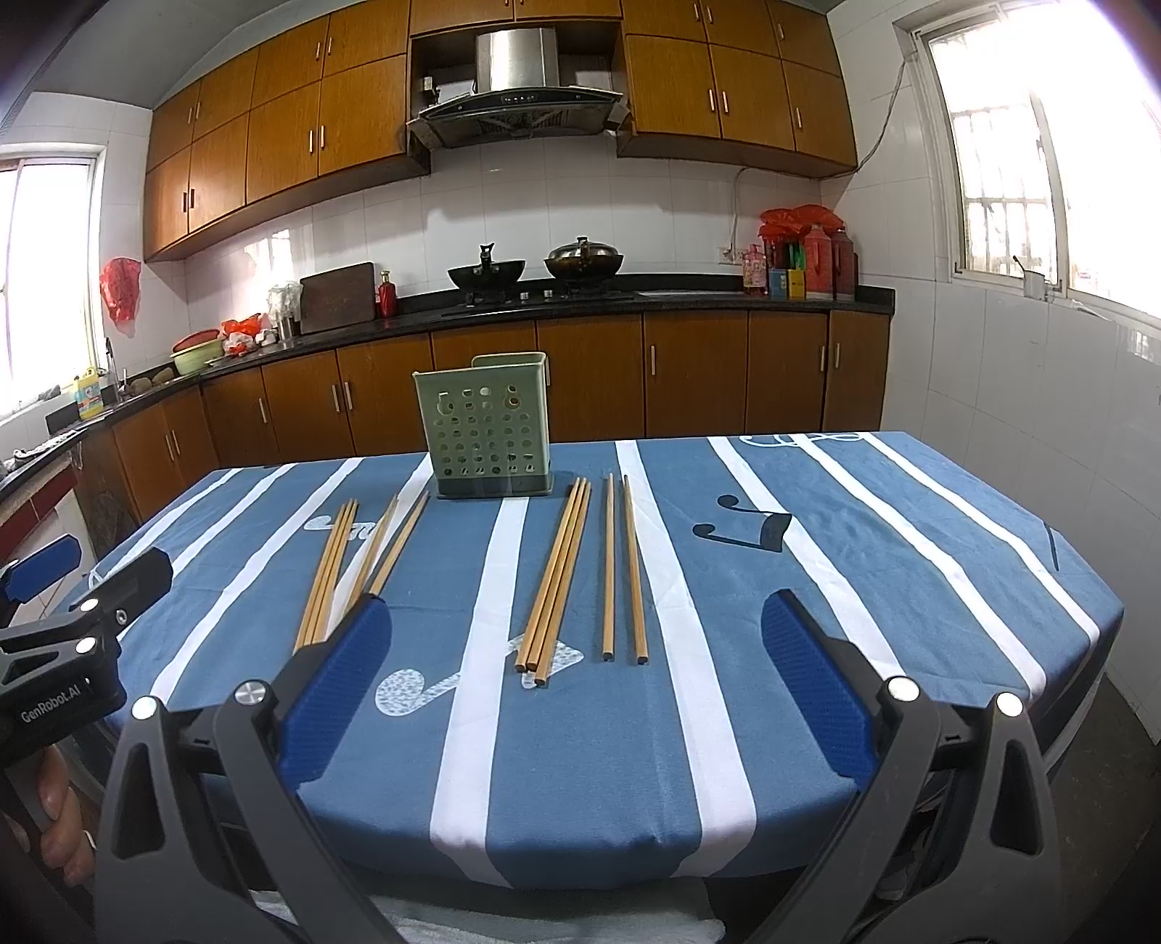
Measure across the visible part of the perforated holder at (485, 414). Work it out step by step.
Physical span ≈ 13.0 cm
Opposite edges: (425, 429), (547, 422)
Apparent span = √((547 - 425)² + (429 - 422)²) = 122 px
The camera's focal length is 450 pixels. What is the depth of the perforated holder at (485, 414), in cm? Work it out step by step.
Distance = focal length × physical span / apparent span = 450 × 13.0 / 122 = 48.0 cm
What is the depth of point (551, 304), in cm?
152.4
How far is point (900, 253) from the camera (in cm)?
137.7
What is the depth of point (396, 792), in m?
0.174
